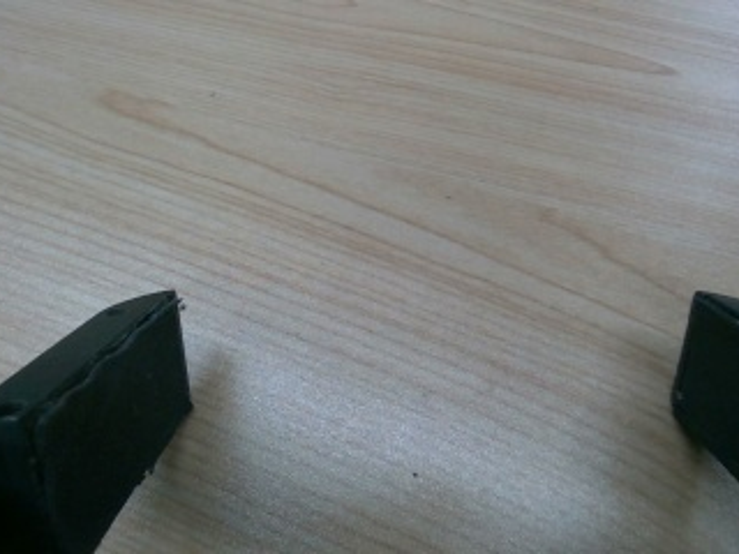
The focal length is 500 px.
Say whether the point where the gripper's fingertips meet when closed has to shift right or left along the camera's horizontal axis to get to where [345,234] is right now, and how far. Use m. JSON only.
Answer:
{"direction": "left", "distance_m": 0.018}

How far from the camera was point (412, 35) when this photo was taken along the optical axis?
0.465ft

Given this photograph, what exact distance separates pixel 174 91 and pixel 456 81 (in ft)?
0.246

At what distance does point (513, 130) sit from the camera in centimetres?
12.6

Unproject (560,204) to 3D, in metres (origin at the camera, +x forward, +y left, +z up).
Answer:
(0.116, -0.045, 0.017)

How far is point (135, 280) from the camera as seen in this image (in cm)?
10.9

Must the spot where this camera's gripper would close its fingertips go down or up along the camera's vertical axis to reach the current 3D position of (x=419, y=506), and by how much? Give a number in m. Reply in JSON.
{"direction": "down", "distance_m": 0.034}

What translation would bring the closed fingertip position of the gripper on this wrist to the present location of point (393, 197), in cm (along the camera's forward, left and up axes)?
(0.5, 0.7, 2.5)

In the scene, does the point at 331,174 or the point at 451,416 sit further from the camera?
the point at 331,174

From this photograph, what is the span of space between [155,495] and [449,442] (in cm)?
5.3

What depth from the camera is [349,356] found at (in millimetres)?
100

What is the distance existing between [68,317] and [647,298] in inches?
4.79

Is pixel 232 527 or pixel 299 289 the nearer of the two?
pixel 232 527

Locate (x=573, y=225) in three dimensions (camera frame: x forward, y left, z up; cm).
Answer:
(11.3, -4.7, 1.2)

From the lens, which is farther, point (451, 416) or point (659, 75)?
point (659, 75)

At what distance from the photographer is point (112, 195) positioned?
119mm

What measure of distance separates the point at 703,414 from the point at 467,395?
0.039 m

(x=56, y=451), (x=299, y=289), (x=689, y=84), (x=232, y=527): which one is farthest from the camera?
(x=689, y=84)

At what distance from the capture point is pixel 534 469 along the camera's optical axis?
90mm

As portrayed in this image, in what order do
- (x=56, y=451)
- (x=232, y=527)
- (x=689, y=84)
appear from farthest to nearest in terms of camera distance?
(x=689, y=84) → (x=232, y=527) → (x=56, y=451)

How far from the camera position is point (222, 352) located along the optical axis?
10.1 centimetres

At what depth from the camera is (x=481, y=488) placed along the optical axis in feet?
0.290

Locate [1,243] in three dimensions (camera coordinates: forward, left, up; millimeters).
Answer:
(114, 82, 7)

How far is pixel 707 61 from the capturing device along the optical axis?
0.448 ft

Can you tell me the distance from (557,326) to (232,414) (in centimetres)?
6.7

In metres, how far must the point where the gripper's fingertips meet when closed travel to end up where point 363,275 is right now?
0.015

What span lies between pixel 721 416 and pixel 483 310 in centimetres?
4.5
